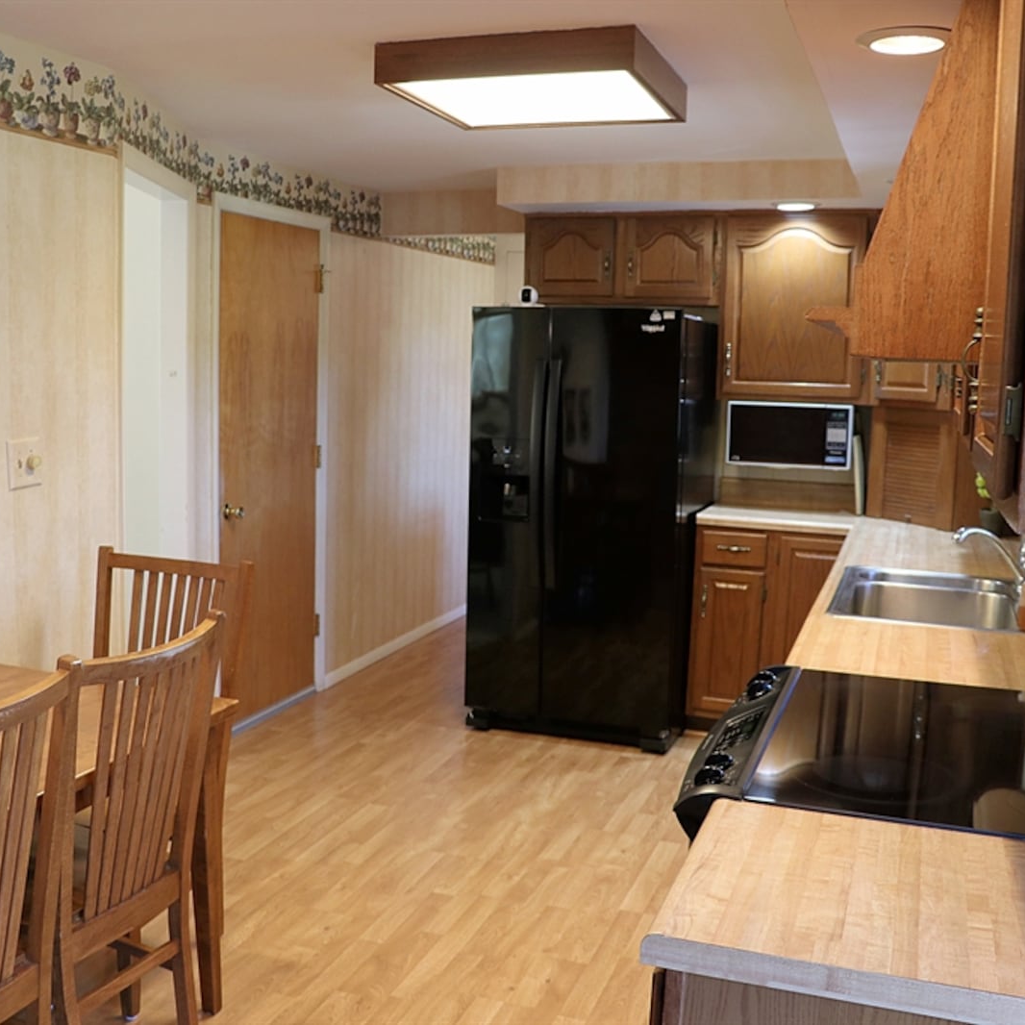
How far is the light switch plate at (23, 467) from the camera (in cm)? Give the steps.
Edges: (25, 438), (25, 488)
Real span ≈ 12.7 cm
Span in pixels = 488 − 438 = 50 px
Focal length ≈ 1250 px
Distance from the camera = focal length × real span ÷ span in pixels = 1250 × 12.7 ÷ 50 = 317.5 cm
